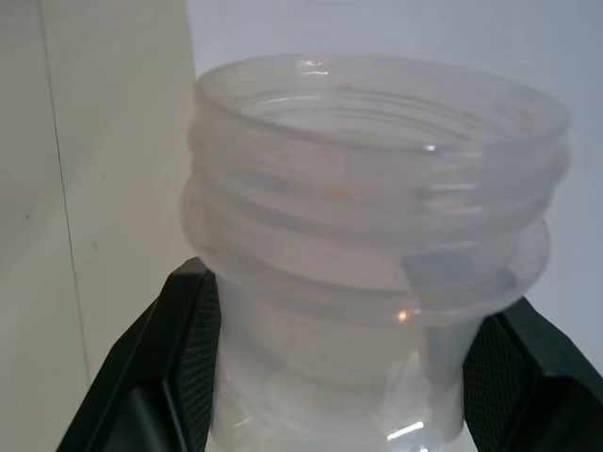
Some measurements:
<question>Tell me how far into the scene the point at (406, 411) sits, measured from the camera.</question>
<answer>Approximately 7.3 cm.</answer>
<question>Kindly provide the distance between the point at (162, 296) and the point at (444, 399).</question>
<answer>Approximately 5.9 cm.</answer>
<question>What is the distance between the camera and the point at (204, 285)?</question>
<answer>Approximately 7.1 cm.</answer>
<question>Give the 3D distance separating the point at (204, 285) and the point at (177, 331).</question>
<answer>Approximately 1.1 cm.</answer>
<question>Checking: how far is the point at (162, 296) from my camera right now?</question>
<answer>Approximately 7.0 cm.</answer>
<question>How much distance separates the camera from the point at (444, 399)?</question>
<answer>Approximately 7.4 cm.</answer>
